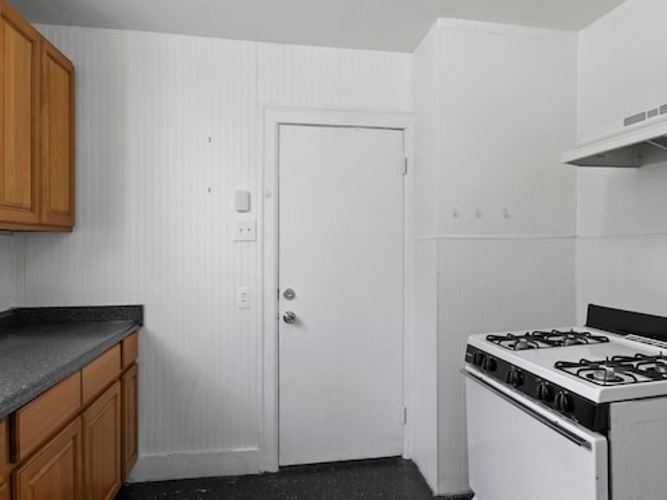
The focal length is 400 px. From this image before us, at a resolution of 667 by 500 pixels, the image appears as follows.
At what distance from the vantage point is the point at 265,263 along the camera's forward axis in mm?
2332

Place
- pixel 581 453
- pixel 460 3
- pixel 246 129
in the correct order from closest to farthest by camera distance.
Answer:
pixel 581 453, pixel 460 3, pixel 246 129

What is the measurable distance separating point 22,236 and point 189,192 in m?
0.89

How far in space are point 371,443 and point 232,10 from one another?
2.54 meters

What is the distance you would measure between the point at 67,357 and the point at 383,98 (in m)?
2.07

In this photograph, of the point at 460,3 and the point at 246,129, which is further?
the point at 246,129

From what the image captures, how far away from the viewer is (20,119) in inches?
65.1

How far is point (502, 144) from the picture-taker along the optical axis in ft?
7.01

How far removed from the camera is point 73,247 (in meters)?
2.18

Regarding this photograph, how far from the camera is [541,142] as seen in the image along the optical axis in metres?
2.18

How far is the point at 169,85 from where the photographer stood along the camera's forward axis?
2248 mm

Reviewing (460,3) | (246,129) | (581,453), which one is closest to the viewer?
(581,453)

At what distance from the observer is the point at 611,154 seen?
1.67m

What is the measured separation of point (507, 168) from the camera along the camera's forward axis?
2.15 m

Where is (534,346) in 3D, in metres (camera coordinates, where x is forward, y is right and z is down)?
(1.61, 0.81, 0.39)

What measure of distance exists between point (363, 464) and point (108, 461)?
1.36 metres

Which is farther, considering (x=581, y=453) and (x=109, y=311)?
(x=109, y=311)

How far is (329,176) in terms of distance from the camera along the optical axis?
7.85 feet

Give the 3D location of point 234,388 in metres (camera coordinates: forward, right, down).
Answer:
(2.33, -0.57, 0.79)

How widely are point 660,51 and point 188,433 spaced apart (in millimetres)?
3036

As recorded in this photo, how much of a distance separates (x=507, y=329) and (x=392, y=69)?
1.67 m

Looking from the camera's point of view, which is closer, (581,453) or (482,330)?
(581,453)

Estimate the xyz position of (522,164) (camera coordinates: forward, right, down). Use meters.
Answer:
(2.16, 1.04, -0.47)
